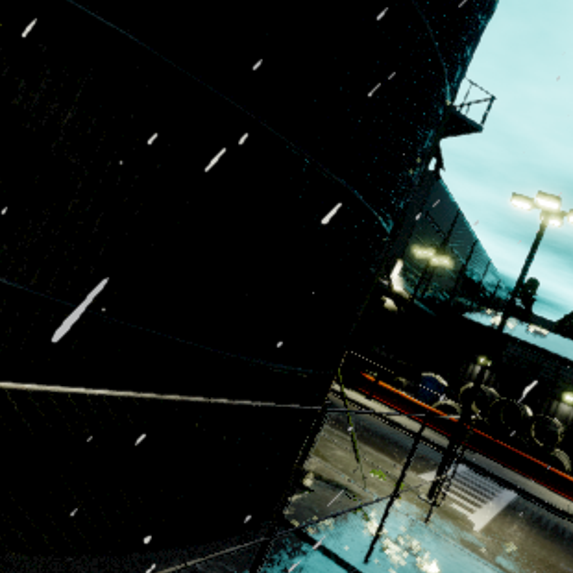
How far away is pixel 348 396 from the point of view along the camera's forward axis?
33274 mm

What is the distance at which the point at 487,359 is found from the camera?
18618mm

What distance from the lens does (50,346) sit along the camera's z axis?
7016mm

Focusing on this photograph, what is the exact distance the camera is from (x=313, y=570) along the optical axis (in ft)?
34.2

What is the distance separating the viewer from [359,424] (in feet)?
91.2

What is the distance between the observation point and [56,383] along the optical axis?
7.15 m

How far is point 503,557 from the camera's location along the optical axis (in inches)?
667

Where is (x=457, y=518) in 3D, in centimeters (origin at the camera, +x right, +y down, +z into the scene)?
(516, 691, 1832)

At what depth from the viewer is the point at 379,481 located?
60.6 feet

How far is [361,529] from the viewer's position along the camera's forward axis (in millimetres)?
13049
